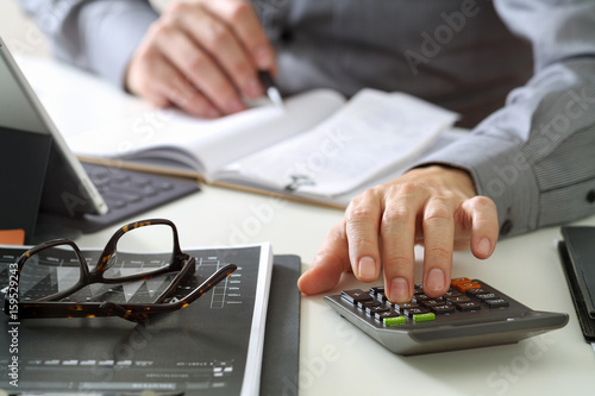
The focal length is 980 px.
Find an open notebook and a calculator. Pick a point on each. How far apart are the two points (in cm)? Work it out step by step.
Open notebook: at (258, 137), depth ≈ 89.8 cm
Calculator: at (444, 318), depth ≈ 58.4 cm
Difference across the image ≈ 17.8 cm
Depth difference = 89.8 − 58.4 = 31.4 cm
Distance = √(difference across the image² + depth difference²) = √(17.8² + 31.4²) = 36.1 cm
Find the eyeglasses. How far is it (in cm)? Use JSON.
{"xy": [110, 276], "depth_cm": 64.2}
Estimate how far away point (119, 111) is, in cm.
102.7
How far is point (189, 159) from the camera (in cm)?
84.7
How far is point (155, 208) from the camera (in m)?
0.785
